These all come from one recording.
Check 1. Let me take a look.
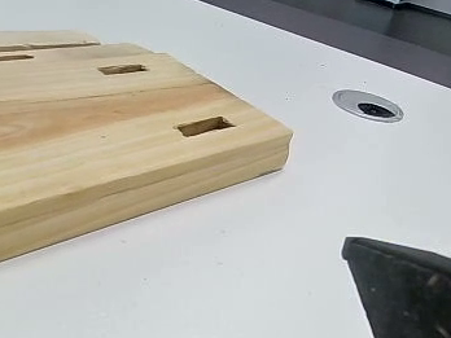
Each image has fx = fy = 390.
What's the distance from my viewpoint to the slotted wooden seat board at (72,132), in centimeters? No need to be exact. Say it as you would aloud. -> eighteen centimetres
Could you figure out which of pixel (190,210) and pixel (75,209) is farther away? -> pixel (190,210)
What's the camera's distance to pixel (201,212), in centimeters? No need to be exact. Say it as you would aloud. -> eighteen centimetres
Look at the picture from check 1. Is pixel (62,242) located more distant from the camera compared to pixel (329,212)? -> no
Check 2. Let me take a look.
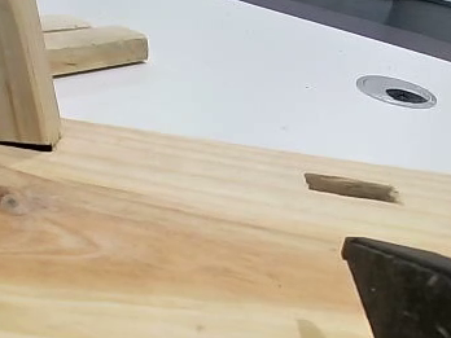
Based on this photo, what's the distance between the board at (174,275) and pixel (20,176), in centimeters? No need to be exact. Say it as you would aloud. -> seven centimetres
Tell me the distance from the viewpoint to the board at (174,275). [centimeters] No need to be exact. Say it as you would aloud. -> twelve centimetres
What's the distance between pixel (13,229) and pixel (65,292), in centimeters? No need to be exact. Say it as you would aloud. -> three centimetres
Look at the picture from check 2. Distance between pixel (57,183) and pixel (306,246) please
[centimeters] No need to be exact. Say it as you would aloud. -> nine centimetres
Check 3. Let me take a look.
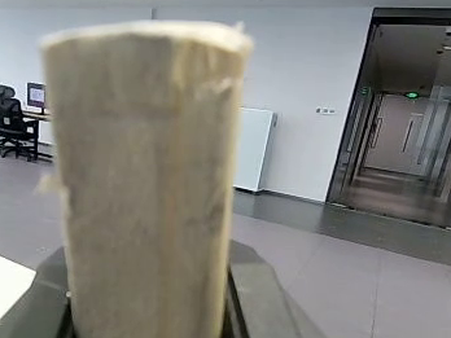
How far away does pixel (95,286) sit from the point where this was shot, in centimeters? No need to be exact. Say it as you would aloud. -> six centimetres
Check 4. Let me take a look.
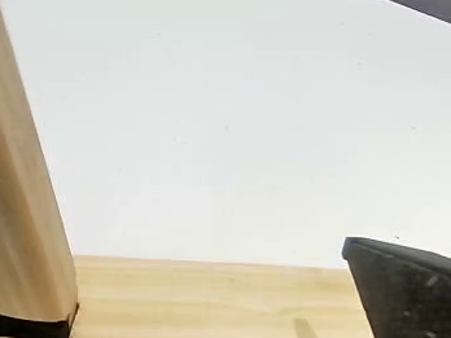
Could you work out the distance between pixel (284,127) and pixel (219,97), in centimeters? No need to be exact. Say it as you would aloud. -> five centimetres
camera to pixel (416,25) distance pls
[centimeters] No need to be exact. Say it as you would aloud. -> thirty-six centimetres
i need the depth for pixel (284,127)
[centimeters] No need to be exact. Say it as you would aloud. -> twenty-four centimetres
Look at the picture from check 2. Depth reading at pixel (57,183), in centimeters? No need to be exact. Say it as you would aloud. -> fourteen centimetres
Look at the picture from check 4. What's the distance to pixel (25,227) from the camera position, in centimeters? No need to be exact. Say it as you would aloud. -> nine centimetres
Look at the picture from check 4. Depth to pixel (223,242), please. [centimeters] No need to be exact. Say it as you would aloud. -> seventeen centimetres
